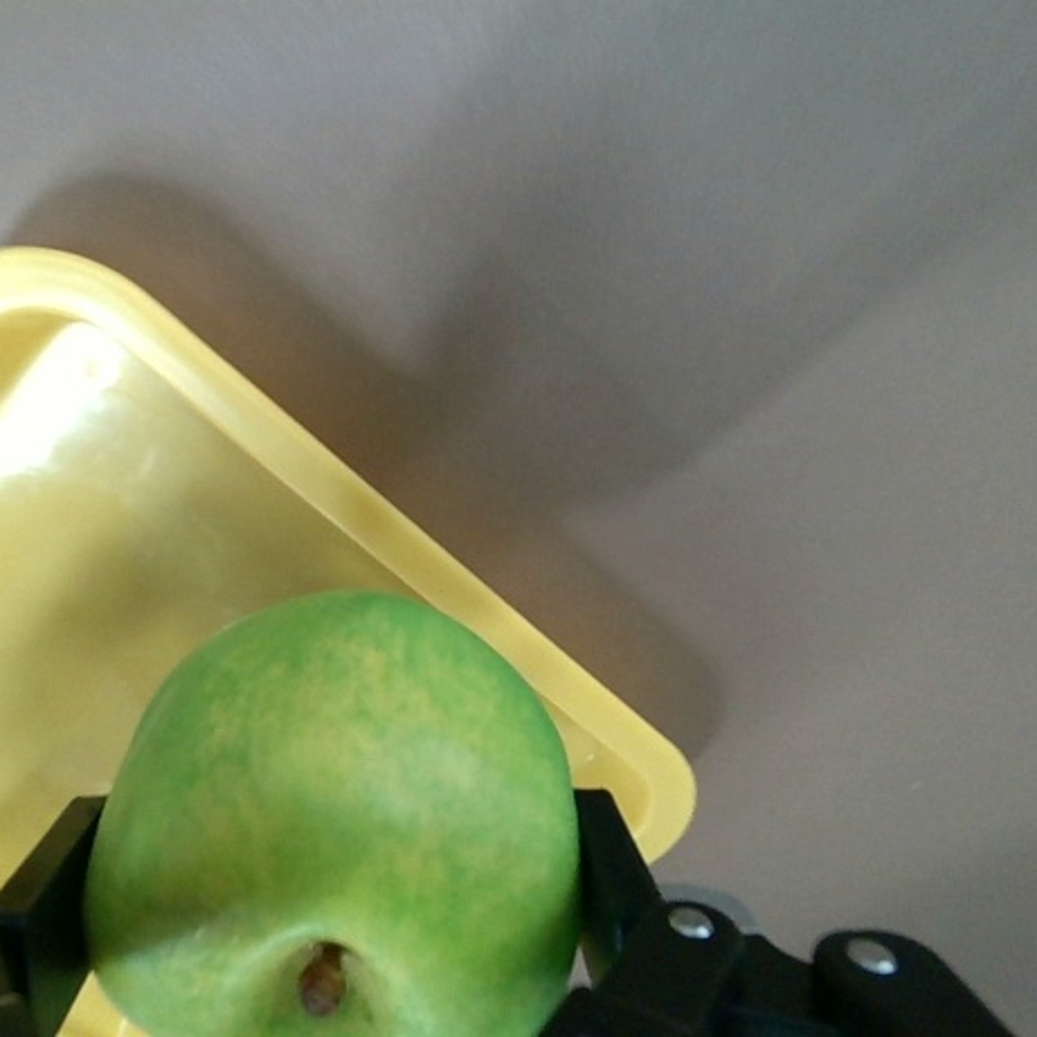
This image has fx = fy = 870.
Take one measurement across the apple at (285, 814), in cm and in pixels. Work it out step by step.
Actual span ≈ 7.2 cm
Edge pixels: (102, 814), (574, 814)
Span in pixels = 574 - 102 = 472 px
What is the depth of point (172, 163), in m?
0.201
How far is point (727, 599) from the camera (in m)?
0.258
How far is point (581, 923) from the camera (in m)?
0.133
